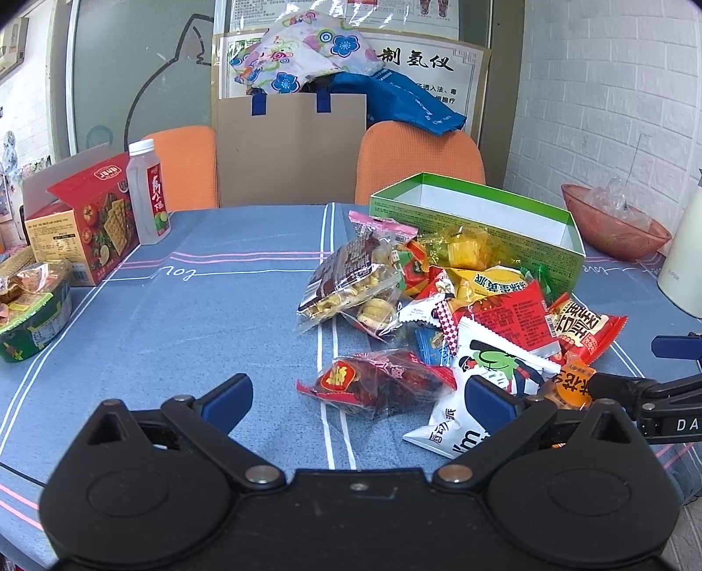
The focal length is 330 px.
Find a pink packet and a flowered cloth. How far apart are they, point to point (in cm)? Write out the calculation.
Pink packet: at (403, 233), depth ≈ 34.1 cm
Flowered cloth: at (310, 44), depth ≈ 73.0 cm
Gap in the image plane ≈ 70.3 cm
Depth gap = 73.0 − 34.1 = 38.9 cm
Distance = √(gap in the image plane² + depth gap²) = √(70.3² + 38.9²) = 80.3 cm
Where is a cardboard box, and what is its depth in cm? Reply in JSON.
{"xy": [552, 234], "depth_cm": 47.0}
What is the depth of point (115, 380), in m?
0.209
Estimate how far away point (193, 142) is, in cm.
77.3
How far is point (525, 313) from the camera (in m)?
0.233
